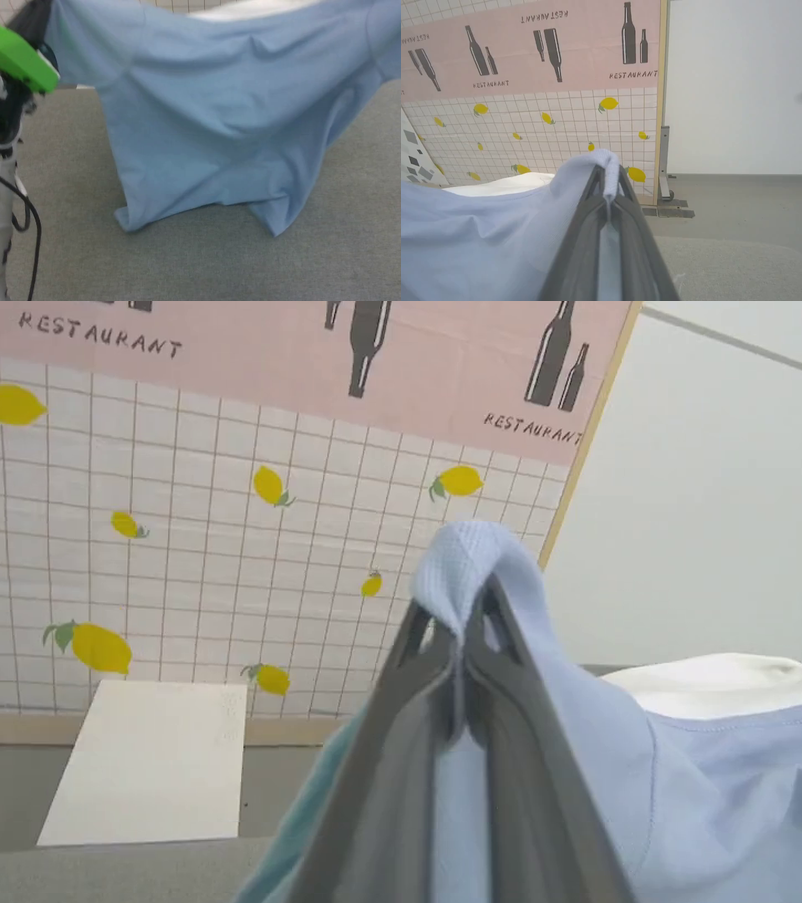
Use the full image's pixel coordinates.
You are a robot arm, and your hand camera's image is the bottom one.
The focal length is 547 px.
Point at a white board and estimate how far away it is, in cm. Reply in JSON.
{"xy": [152, 765], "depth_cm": 69.3}
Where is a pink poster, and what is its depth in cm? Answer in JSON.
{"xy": [172, 312], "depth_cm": 61.3}
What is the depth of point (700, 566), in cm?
126.8
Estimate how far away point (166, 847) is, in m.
0.422
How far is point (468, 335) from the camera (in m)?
0.712
